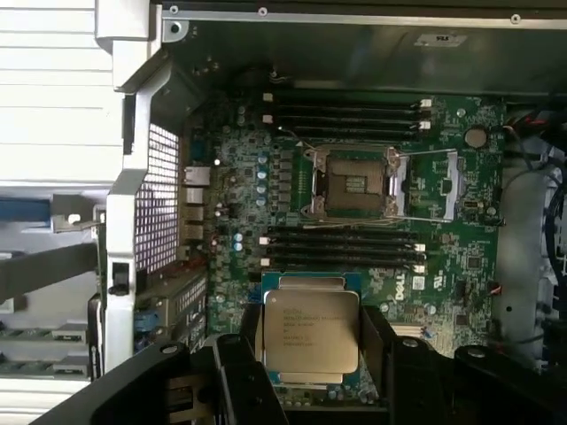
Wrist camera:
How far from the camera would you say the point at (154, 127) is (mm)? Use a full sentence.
The image puts the point at (154, 127) at a depth of 255 mm.

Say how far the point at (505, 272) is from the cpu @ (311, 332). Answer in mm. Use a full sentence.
The 3D distance between the point at (505, 272) and the cpu @ (311, 332) comes to 303 mm.

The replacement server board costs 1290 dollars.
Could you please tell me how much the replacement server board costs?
The replacement server board costs 1290 dollars.

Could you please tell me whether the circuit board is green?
Yes, the circuit board is green.

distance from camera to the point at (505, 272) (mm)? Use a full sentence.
Measured from the camera, the point at (505, 272) is 351 mm away.

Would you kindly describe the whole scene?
An open metal computer case is seen from above, with a green Dell motherboard carrying rows of dark memory slots and an open processor socket. A black gripper at the bottom holds a processor with a metal lid over the board. Light-coloured metal panels and other case parts are visible on the left, and cables run along the right side.

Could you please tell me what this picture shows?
It shows a black gripper holding a computer processor above a green motherboard inside an open computer case.

